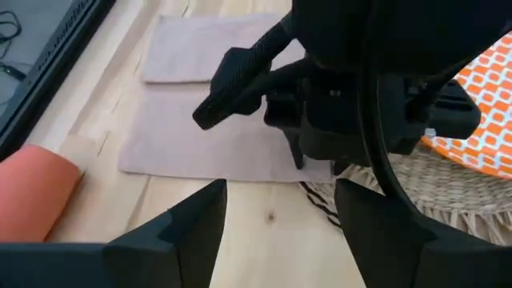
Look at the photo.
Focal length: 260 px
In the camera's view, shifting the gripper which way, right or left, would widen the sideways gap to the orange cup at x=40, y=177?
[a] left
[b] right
b
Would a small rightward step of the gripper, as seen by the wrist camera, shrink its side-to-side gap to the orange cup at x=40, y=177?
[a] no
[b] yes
a
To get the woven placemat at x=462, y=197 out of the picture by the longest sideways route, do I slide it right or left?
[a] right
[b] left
b
